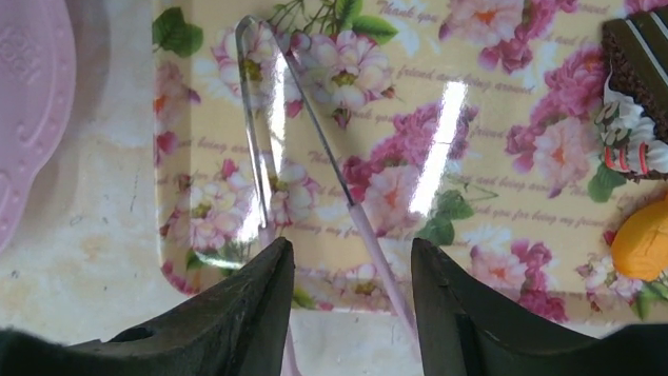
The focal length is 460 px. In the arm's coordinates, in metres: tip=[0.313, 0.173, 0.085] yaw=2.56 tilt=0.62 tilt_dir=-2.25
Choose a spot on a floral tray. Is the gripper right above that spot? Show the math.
Floral tray: at (443, 19)
Where the gripper would land: (347, 193)
Offset right in the image ≈ 0.041 m
Offset up in the image ≈ 0.076 m
Image right, in the arm's axes = (cos(yaw), sin(yaw)) = (cos(2.56), sin(2.56)) = (-0.836, 0.549)
Image up, in the arm's axes = (-sin(yaw), cos(yaw)) = (-0.549, -0.836)
Move = offset right * image right + offset up * image up = 0.041 * (-0.836, 0.549) + 0.076 * (-0.549, -0.836) = (-0.076, -0.041) m
New position = tip + move = (0.313, 0.173) + (-0.076, -0.041) = (0.237, 0.132) m
Distance to move = sqrt((-0.076)^2 + (-0.041)^2) = 0.086 m
Lined up (within 0.02 m)? 0.086 >= 0.02, so no
